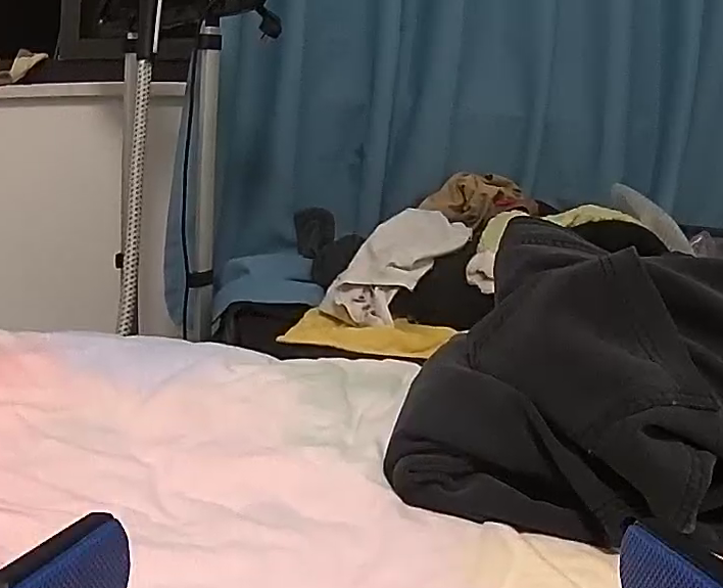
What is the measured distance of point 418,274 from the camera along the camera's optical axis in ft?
4.134

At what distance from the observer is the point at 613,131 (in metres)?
1.591

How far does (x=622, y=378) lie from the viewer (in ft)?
1.401

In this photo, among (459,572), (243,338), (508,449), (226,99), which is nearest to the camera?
(459,572)

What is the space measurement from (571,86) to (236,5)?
0.777 m

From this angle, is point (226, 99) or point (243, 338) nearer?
point (243, 338)

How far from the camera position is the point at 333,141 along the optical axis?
1583 mm

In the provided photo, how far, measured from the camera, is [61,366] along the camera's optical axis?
56.5 cm

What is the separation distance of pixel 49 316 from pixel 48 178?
0.319 metres

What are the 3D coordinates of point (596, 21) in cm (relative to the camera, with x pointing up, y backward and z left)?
(59.8, -153.7, -51.0)

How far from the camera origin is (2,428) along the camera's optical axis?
469 mm

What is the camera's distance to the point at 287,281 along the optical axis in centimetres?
144.1

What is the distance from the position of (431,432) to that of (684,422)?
0.158 m

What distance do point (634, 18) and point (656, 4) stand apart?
65mm

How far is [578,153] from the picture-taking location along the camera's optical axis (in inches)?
63.84

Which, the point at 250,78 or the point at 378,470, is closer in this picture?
the point at 378,470

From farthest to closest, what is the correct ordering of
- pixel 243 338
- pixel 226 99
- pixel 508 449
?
pixel 226 99, pixel 243 338, pixel 508 449

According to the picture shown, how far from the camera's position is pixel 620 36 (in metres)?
1.527

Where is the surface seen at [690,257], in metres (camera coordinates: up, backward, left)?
(0.027, -0.483, -0.223)

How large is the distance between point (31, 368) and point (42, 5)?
4.692ft

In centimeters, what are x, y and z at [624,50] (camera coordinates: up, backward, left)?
(53.6, -153.9, -57.0)

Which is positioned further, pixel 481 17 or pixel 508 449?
pixel 481 17

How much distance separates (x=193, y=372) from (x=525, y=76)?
1.215 meters
